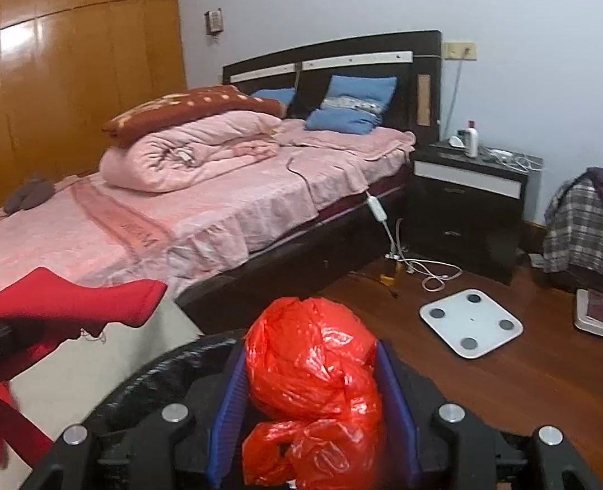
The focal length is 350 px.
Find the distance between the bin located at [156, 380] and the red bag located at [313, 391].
0.9 ft
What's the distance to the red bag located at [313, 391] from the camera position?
0.3 ft
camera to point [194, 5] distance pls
8.7 ft
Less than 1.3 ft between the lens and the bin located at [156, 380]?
Yes
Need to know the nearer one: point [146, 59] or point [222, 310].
Point [222, 310]
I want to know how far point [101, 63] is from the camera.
8.3 ft
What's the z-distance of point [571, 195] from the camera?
3.1 ft
